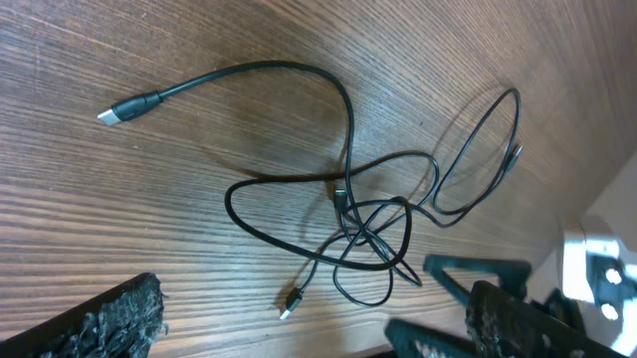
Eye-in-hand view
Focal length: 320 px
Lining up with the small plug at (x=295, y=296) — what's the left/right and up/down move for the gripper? 2.1 cm left, 15.3 cm down
